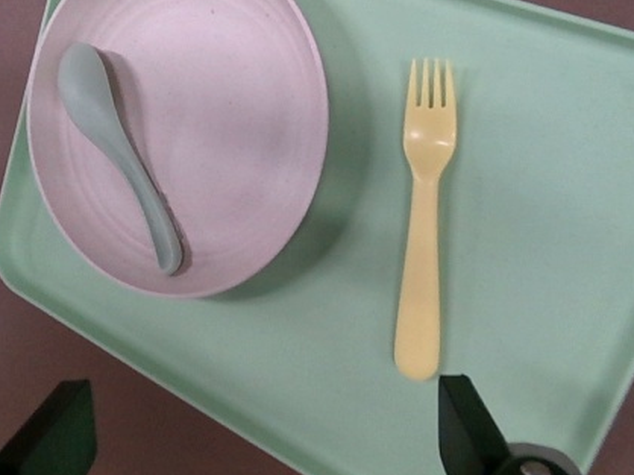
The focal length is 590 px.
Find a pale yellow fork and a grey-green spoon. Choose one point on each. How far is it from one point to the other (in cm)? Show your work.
Pale yellow fork: pixel (428, 123), depth ≈ 28.7 cm
Grey-green spoon: pixel (84, 82), depth ≈ 35.2 cm
Difference in the image plane ≈ 19.5 cm
Depth difference = 35.2 − 28.7 = 6.5 cm
Total distance = √(difference in the image plane² + depth difference²) = √(19.5² + 6.5²) = 20.6 cm
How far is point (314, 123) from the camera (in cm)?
31.3
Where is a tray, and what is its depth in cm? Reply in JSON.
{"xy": [602, 143], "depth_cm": 26.2}
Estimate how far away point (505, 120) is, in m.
0.279
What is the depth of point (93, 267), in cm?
34.8
